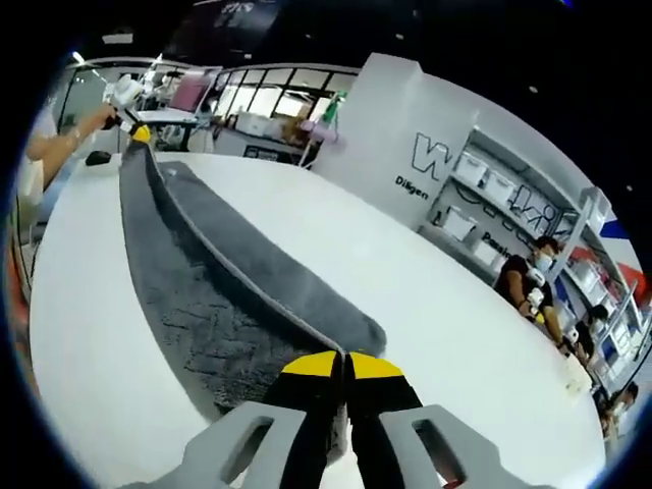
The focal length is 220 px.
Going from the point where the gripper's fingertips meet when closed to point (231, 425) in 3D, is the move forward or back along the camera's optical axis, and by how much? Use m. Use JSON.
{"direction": "back", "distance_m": 0.079}

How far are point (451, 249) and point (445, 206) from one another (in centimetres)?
52.0

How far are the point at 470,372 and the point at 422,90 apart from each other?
3.018 metres

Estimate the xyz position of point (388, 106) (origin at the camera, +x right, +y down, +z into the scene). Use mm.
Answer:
(652, -1909, 2260)

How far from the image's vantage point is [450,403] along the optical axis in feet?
0.653

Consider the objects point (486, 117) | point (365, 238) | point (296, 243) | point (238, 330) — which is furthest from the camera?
point (486, 117)

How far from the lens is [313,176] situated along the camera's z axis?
3.513ft

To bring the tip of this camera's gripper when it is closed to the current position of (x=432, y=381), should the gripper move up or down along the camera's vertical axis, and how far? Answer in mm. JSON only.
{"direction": "down", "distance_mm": 112}

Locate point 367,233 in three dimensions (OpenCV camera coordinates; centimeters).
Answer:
(8.4, -5.9, 62.0)

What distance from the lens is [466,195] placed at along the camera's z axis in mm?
2169

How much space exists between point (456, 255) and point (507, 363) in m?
2.177

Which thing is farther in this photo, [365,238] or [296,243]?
[365,238]

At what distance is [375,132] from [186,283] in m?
2.843

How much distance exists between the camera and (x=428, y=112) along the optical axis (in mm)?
2105

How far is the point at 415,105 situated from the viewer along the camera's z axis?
84.06 inches

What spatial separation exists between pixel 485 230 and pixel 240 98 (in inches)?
235.99

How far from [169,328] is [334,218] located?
52.3 cm

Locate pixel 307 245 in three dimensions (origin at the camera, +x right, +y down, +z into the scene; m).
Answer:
(-0.058, -0.017, 0.402)

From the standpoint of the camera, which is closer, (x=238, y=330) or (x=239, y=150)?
(x=238, y=330)

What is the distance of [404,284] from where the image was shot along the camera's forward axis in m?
0.441

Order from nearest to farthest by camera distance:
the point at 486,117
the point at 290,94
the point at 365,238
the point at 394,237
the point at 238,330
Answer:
the point at 238,330, the point at 365,238, the point at 394,237, the point at 486,117, the point at 290,94

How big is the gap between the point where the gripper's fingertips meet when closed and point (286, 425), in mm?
80

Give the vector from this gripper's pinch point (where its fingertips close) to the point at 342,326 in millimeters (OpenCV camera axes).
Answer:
(-6, 30, 116)

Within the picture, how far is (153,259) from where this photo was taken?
186 millimetres

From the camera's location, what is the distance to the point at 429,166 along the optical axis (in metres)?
2.315

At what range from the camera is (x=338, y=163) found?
2734mm
